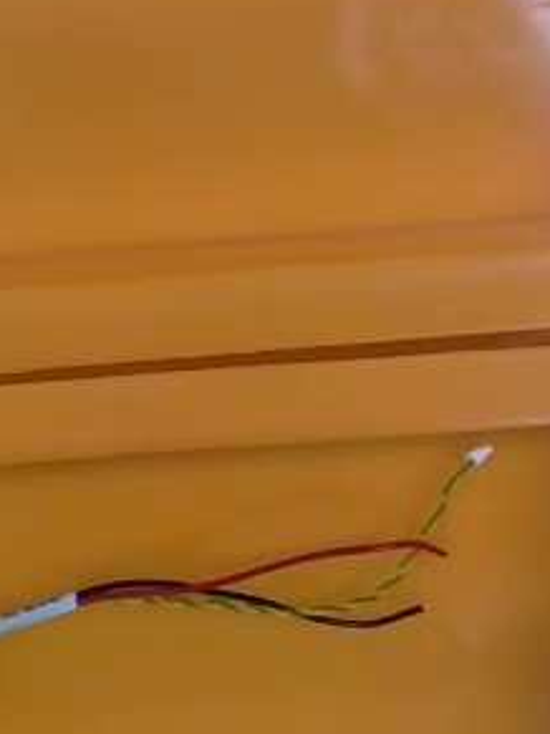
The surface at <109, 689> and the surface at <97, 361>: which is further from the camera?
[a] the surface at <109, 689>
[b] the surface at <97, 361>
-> [a] the surface at <109, 689>
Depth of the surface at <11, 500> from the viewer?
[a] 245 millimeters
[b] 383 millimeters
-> [a] 245 millimeters
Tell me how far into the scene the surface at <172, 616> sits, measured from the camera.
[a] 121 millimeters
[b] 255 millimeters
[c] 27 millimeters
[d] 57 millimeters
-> [b] 255 millimeters
